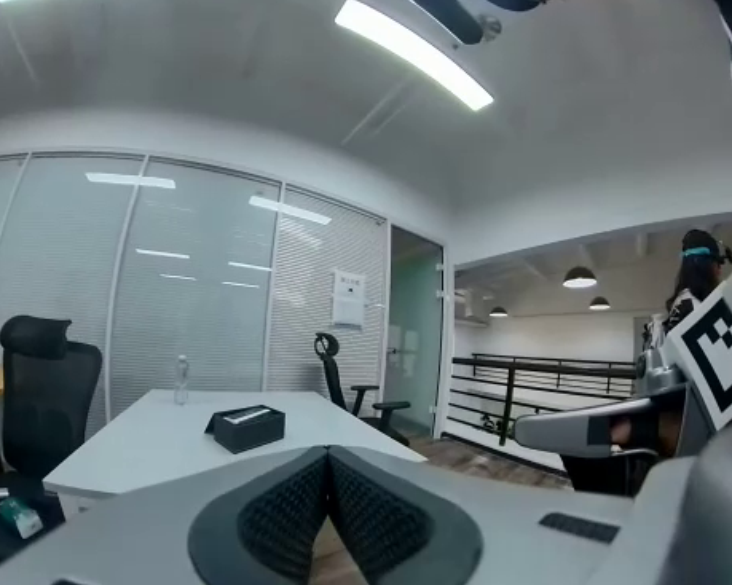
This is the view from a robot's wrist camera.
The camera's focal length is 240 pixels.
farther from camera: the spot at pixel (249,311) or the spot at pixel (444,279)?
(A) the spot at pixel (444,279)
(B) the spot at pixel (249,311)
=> A
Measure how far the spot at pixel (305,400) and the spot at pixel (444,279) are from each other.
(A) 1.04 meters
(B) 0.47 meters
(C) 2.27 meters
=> C
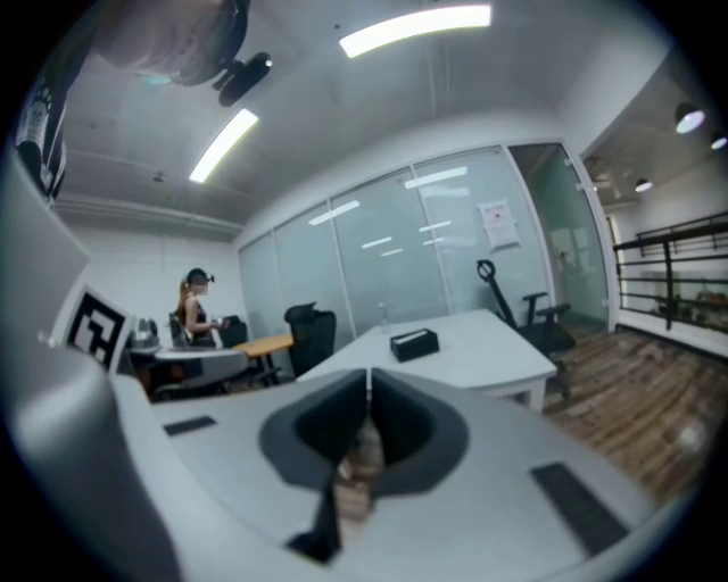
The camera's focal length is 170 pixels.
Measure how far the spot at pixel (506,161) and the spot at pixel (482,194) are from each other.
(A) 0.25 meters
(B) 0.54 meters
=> B
